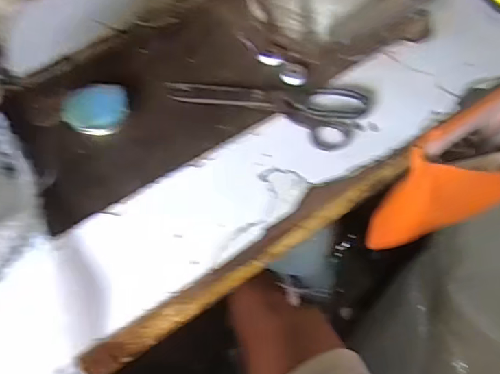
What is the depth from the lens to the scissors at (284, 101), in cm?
42.8
